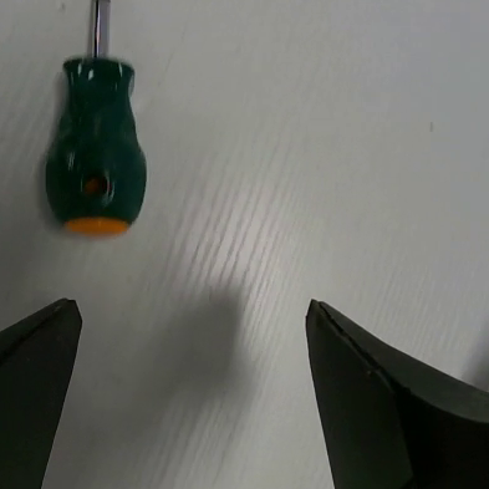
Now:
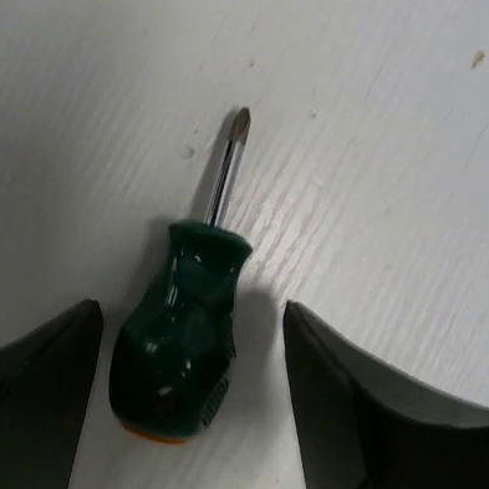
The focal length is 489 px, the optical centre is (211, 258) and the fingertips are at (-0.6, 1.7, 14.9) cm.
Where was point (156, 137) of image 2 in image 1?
out of view
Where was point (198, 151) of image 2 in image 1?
[71, 6]
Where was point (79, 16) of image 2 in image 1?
out of view
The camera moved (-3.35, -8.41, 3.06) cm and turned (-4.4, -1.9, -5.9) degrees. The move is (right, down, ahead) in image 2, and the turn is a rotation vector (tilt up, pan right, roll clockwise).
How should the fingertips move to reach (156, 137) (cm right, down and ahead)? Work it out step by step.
Same point in image 1: out of view, so can't triangulate
Estimated depth ≈ 14.8 cm
Right of the camera = (x - centre x) × depth / focal length = (156 - 211) × 14.8 / 489 = -1.7 cm
Down from the camera = (y - centre y) × depth / focal length = (137 - 258) × 14.8 / 489 = -3.7 cm
Offset = (right, down, depth) - fingertips = (-1.7, -3.7, 14.8) - (-0.6, 1.7, 14.9) = (-1.1, -5.4, -0.1) cm
If I closed now, would that point be between the fingertips? no
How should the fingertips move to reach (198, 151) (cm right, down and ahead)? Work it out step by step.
Same point in image 1: (71, 6)
Lens distortion: small
Without the rotation = (71, 6) rotated by (4.4, 1.9, 5.9) degrees = (112, -54)
Parallax in y = -54 - 151 = -205 px
Pixels from centre = -54 - 258 = -312 px
Depth = (focal length × move down - pixels from centre × move ahead) / parallax = (489 × (-8.41) - (-312) × 3.06) / (-205) = (-4112.49 - (-954.72)) / (-205) = -3157.77 / (-205) = 15.4 cm
Right of the camera = (x - centre x) × depth / focal length = (198 - 211) × 15.4 / 489 = -0.4 cm
Down from the camera = (y - centre y) × depth / focal length = (151 - 258) × 15.4 / 489 = -3.4 cm
Offset = (right, down, depth) - fingertips = (-0.4, -3.4, 15.4) - (-0.6, 1.7, 14.9) = (0.2, -5.1, 0.5) cm
If I closed now, would that point be between the fingertips? no
